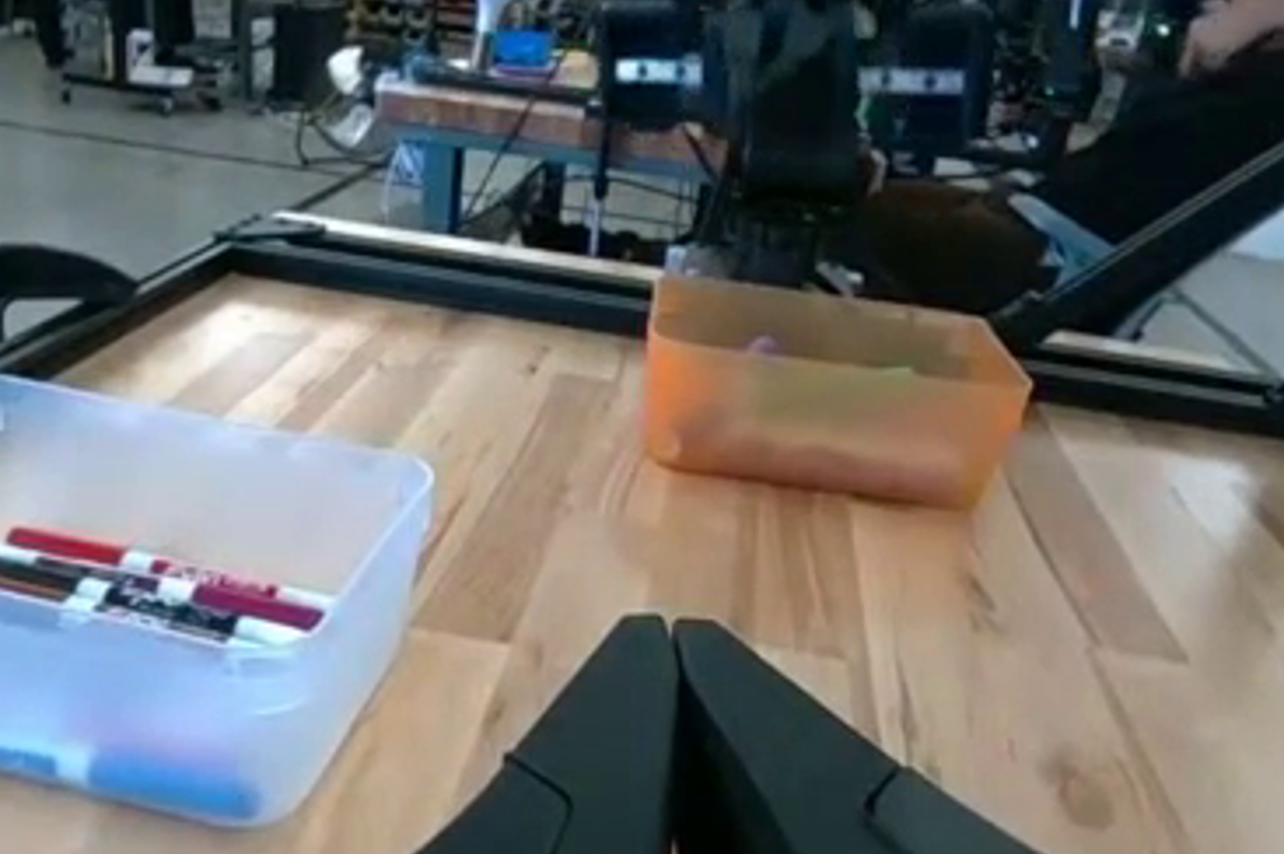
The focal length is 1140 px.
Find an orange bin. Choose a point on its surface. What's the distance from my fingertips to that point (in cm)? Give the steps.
Where the fingertips would meet: pixel (686, 682), depth ≈ 11.0 cm
Orange bin: pixel (820, 390), depth ≈ 54.2 cm
Ahead = object depth - fingertip depth = 54.2 - 11.0 = 43.2 cm
Right of the fingertips ≈ 10.4 cm
Down from the fingertips ≈ -6.4 cm
Total distance = √(ahead² + right² + down²) = √(43.2² + 10.4² + (-6.4)²) = 44.9 cm
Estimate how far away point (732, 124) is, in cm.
49.9
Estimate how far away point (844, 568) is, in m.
0.496
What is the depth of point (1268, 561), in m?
0.551
